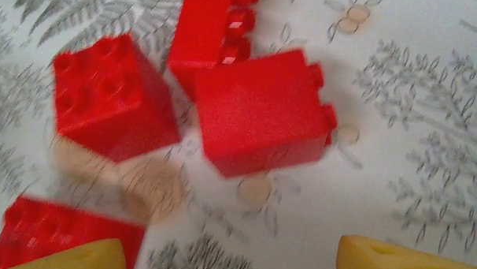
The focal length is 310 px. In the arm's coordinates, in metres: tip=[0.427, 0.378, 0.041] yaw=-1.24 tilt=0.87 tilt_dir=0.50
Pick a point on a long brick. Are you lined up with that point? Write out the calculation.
Long brick: at (211, 18)
Going straight down, the gripper lands at: (242, 256)
Offset right in the image ≈ -0.004 m
Offset up in the image ≈ 0.082 m
Image right, in the arm's axes = (cos(yaw), sin(yaw)) = (cos(-1.24), sin(-1.24)) = (0.325, -0.946)
Image up, in the arm's axes = (-sin(yaw), cos(yaw)) = (0.946, 0.325)
Move = offset right × image right + offset up × image up = -0.004 × (0.325, -0.946) + 0.082 × (0.946, 0.325) = (0.076, 0.030) m
Target = tip + move = (0.427, 0.378) + (0.076, 0.030) = (0.503, 0.408) m
Length of the move = √(0.076² + 0.030²) = 0.082 m
Lined up (within 0.02 m)? 0.082 ≥ 0.02, so no
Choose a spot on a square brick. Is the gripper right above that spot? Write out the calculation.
Square brick: at (111, 97)
Going straight down, the gripper lands at: (242, 256)
Offset right in the image ≈ -0.035 m
Offset up in the image ≈ 0.047 m
Image right, in the arm's axes = (cos(yaw), sin(yaw)) = (cos(-1.24), sin(-1.24)) = (0.325, -0.946)
Image up, in the arm's axes = (-sin(yaw), cos(yaw)) = (0.946, 0.325)
Move = offset right × image right + offset up × image up = -0.035 × (0.325, -0.946) + 0.047 × (0.946, 0.325) = (0.033, 0.048) m
Target = tip + move = (0.427, 0.378) + (0.033, 0.048) = (0.460, 0.426) m
Length of the move = √(0.033² + 0.048²) = 0.058 m
Lined up (within 0.02 m)? 0.058 ≥ 0.02, so no
